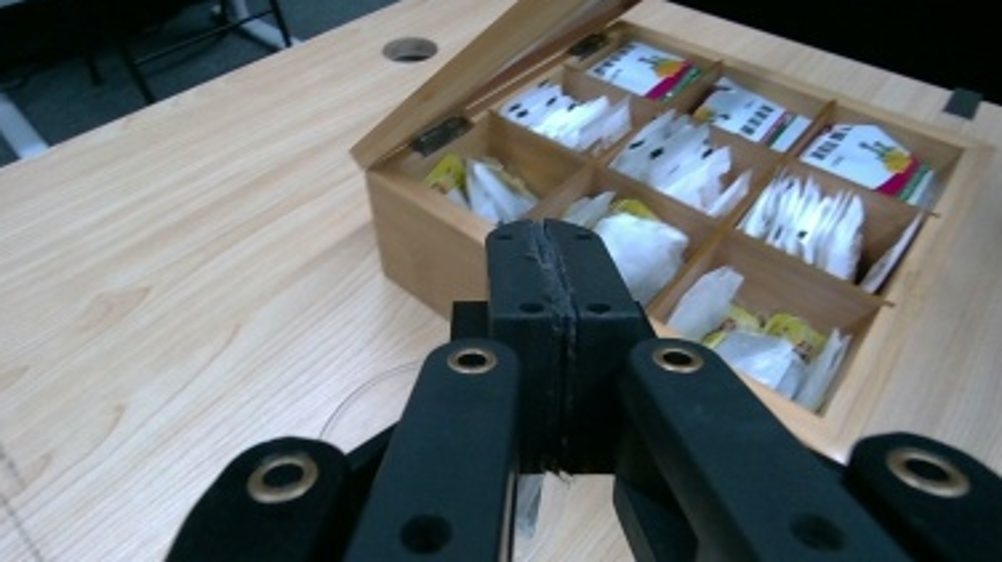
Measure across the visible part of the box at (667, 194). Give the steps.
Real span ≈ 20.0 cm
Endpoints: (438, 74), (909, 322)
Span in the image = √((909 − 438)² + (322 − 74)²) = 532 px
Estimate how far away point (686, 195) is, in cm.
28.8
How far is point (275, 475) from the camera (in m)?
0.062
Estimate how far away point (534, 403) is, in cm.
8.9
